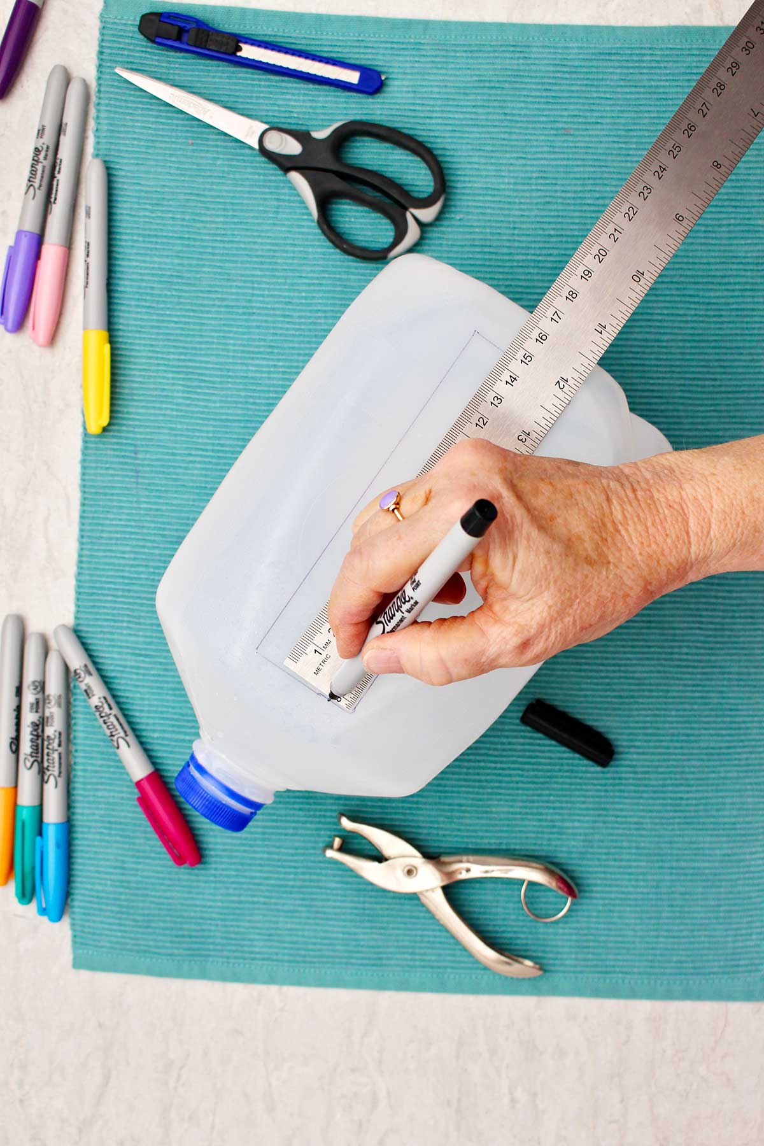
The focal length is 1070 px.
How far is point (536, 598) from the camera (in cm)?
40.2
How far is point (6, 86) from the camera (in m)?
0.562
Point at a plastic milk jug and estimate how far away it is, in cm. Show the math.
Pixel: (308, 544)
Opposite edges: (221, 823), (468, 277)
Apparent span = √((468 - 221)² + (823 - 277)²) = 599 px
Physical span ≈ 26.5 cm
Distance from the camera = focal length × physical span / apparent span = 1070 × 26.5 / 599 = 47.3 cm
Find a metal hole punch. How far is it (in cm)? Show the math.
Pixel: (444, 875)
Opposite edges: (333, 840), (560, 918)
Apparent span = √((560 - 333)² + (918 - 840)²) = 240 px
Physical span ≈ 12.3 cm
Distance from the camera = focal length × physical span / apparent span = 1070 × 12.3 / 240 = 54.8 cm
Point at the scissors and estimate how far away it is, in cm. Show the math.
Pixel: (325, 166)
Opposite edges: (117, 68), (435, 217)
Apparent span = √((435 - 117)² + (217 - 68)²) = 351 px
Physical span ≈ 17.9 cm
Distance from the camera = focal length × physical span / apparent span = 1070 × 17.9 / 351 = 54.6 cm
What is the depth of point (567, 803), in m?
0.564
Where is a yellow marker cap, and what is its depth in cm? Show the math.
Pixel: (97, 379)
Opposite edges: (97, 330), (97, 432)
Apparent span = 432 - 330 = 102 px
Physical span ≈ 5.3 cm
Distance from the camera = focal length × physical span / apparent span = 1070 × 5.3 / 102 = 55.6 cm
